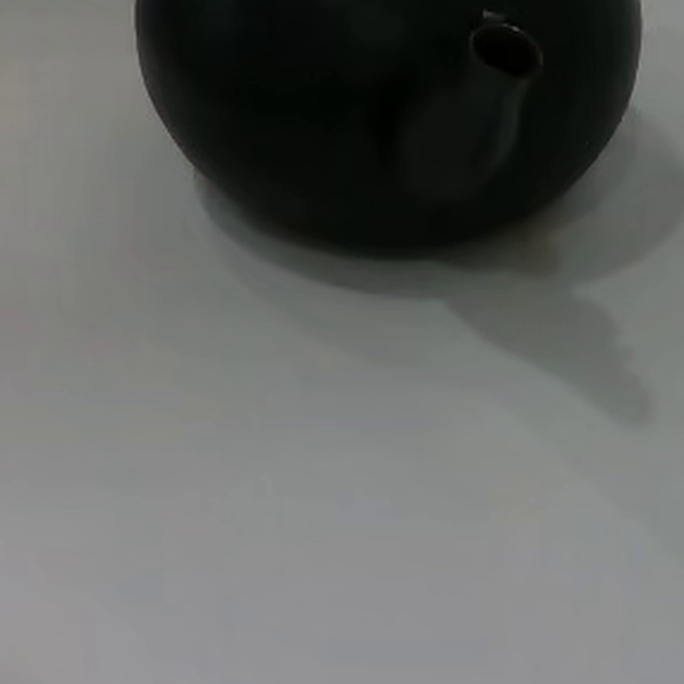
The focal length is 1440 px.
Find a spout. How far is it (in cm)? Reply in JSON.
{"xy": [477, 92], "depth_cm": 28.7}
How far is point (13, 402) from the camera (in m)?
0.316
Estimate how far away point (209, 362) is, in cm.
33.1
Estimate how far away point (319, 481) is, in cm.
30.3
